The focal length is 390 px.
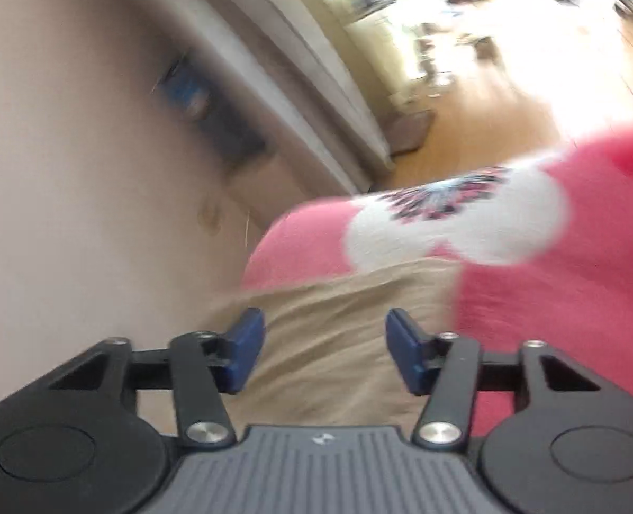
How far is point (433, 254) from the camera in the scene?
308 millimetres

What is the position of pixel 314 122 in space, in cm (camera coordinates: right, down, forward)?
(-0.7, -42.1, 118.6)

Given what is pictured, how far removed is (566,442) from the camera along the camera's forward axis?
1.95 inches

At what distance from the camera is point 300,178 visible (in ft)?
3.878

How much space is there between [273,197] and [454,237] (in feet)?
3.195

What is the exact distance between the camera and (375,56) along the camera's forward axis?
1.500 meters

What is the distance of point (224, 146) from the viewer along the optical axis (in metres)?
1.189

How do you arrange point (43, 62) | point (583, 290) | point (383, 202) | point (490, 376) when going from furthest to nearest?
point (43, 62), point (383, 202), point (583, 290), point (490, 376)

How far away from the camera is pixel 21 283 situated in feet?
2.491

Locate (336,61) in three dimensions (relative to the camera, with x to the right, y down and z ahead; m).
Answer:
(0.072, -0.703, 1.299)

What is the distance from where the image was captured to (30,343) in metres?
0.753

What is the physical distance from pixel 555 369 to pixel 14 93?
46.38 inches

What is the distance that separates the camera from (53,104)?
84.9cm

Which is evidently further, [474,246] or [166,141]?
[166,141]

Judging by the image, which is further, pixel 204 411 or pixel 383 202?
pixel 383 202

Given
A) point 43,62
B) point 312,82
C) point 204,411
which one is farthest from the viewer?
point 312,82

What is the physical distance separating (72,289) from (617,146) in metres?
1.084

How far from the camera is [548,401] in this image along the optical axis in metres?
0.062

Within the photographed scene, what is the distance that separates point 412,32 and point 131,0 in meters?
1.477

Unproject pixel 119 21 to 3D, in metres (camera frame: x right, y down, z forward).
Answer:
(-0.656, -0.760, 1.012)

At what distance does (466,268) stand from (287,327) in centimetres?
14.4

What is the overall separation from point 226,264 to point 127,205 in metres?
0.381
